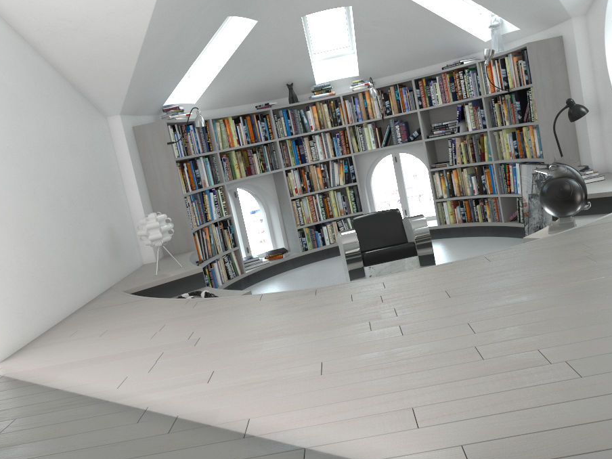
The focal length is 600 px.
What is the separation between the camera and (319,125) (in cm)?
774

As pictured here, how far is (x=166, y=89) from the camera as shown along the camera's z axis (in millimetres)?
6258

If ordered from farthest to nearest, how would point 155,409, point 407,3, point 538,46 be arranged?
point 407,3 → point 538,46 → point 155,409

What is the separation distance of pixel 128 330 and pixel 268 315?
2.98 feet

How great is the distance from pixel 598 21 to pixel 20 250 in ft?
16.5

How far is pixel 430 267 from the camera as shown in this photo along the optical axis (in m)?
3.51

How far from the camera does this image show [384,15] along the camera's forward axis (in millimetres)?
6741

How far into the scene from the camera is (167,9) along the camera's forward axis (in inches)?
181

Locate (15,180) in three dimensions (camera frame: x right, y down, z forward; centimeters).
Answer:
(-191, -32, 397)

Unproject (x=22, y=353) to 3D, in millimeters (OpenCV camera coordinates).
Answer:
(-1647, 722, 3527)

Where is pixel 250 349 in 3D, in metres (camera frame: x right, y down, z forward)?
(-0.25, 0.55, 2.74)

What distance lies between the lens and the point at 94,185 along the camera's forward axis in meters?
5.19

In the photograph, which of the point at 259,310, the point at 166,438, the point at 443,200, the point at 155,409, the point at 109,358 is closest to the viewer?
the point at 166,438

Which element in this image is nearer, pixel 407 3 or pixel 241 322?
pixel 241 322

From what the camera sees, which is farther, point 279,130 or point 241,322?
point 279,130

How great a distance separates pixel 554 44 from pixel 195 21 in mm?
3423

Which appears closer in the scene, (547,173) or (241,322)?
(241,322)

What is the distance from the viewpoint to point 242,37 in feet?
21.5

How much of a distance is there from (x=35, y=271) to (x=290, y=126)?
4285mm

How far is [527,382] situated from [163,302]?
2.78 meters

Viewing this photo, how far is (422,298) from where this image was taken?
296cm

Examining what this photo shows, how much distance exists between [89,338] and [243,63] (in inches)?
168

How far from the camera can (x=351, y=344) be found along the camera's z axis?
2529mm
